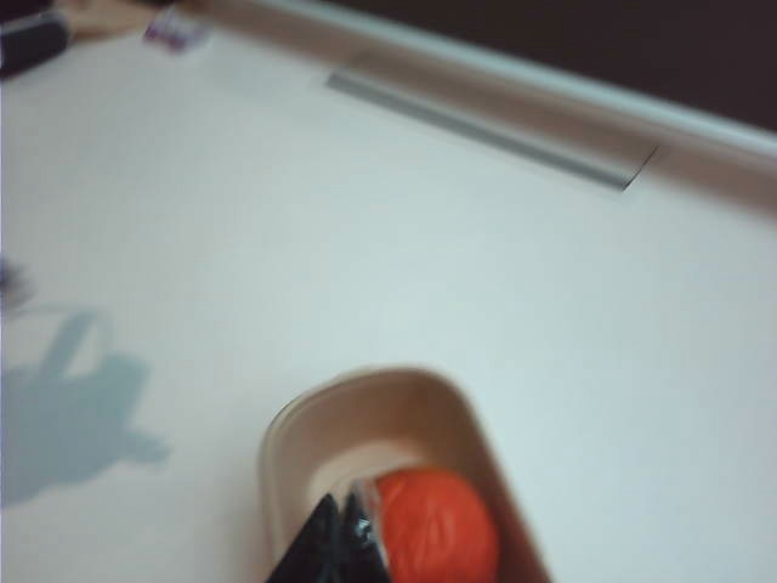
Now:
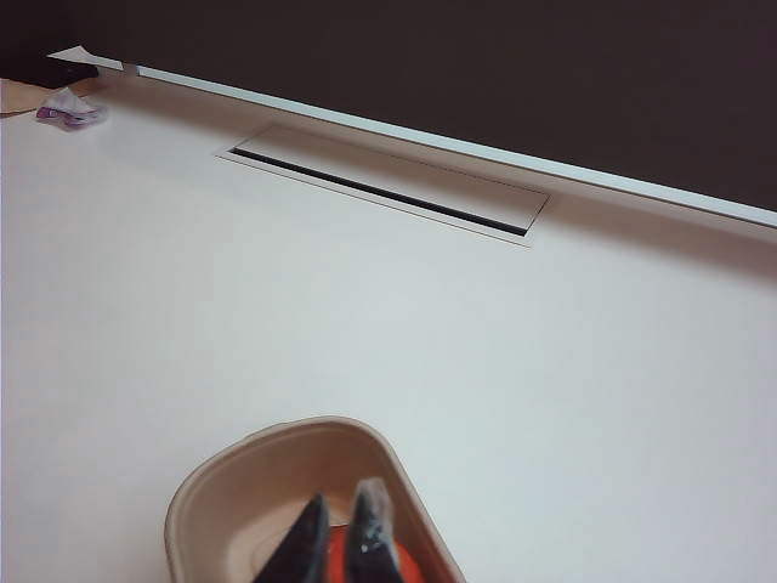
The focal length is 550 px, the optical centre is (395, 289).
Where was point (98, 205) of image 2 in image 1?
[201, 132]
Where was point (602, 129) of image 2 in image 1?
[732, 77]
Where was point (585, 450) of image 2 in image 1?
[674, 424]
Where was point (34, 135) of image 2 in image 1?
[140, 56]
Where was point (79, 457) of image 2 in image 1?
[183, 374]
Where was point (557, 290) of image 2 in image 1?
[660, 254]
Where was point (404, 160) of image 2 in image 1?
[504, 100]
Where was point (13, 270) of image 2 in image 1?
[124, 191]
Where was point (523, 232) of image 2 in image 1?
[625, 186]
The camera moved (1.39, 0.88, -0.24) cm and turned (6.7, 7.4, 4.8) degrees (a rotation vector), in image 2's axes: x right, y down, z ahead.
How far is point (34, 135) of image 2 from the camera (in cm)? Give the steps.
Match in image 1: (140, 56)
Lens distortion: small
With the camera's turn undone = (140, 56) rotated by (-6.7, -7.4, -4.8) degrees = (43, 140)
Disparity in x = 43 - 34 = 9 px, too small to triangulate
Depth ~ 69.9 cm
